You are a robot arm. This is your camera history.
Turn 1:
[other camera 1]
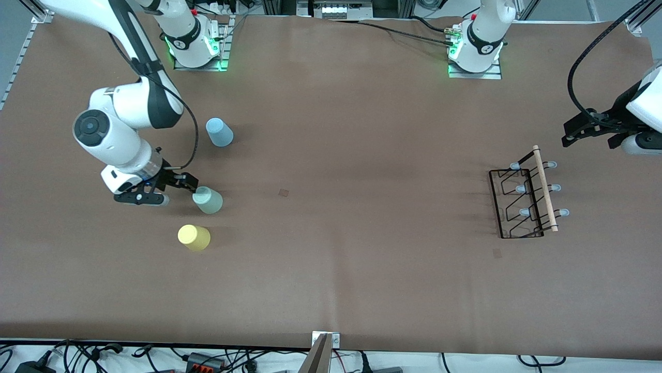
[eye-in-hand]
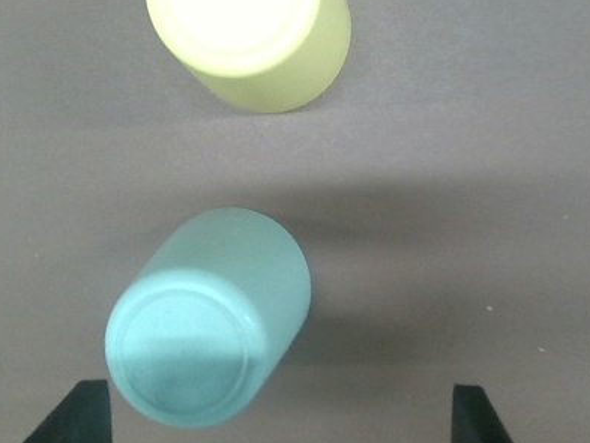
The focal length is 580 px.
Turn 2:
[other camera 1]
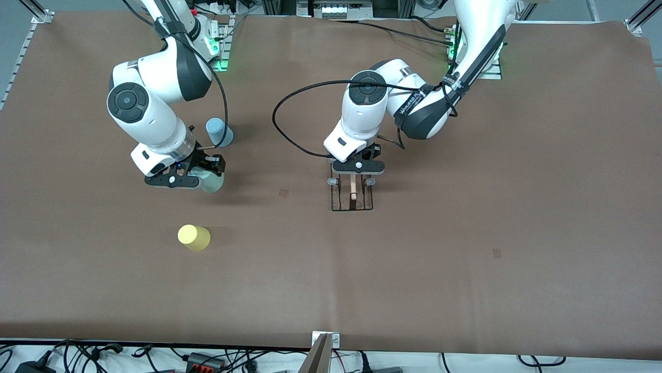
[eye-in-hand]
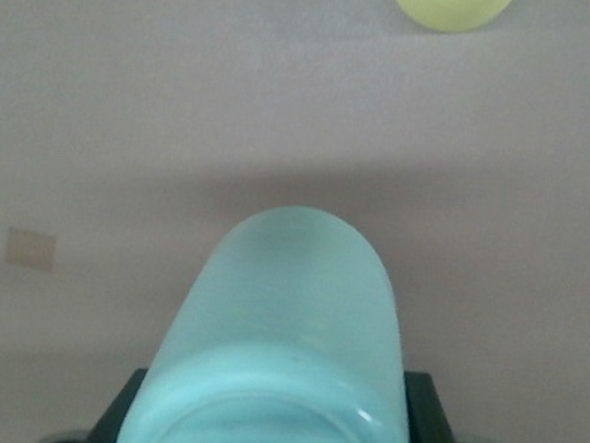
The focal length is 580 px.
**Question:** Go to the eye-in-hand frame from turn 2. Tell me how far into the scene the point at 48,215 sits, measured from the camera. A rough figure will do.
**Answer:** The point at 48,215 has a depth from the camera of 0.36 metres.

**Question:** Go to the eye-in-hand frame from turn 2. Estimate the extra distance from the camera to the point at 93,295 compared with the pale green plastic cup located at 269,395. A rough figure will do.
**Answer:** Along the optical axis, the point at 93,295 is offset behind the pale green plastic cup located at 269,395 by 0.25 metres.

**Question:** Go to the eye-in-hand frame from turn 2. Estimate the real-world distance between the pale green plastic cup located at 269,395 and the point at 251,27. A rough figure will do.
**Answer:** As the crow flies, the pale green plastic cup located at 269,395 to the point at 251,27 is 0.26 metres.

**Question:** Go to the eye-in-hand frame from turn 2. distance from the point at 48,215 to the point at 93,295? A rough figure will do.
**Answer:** The actual distance between the point at 48,215 and the point at 93,295 is close to 0.06 metres.

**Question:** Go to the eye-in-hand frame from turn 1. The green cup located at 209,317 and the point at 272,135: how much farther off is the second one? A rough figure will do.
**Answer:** The depth of the point at 272,135 minus the depth of the green cup located at 209,317 comes out to 0.07 metres.

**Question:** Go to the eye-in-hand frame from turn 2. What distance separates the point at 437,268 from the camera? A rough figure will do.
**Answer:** The point at 437,268 appears at a camera distance of 0.35 metres.

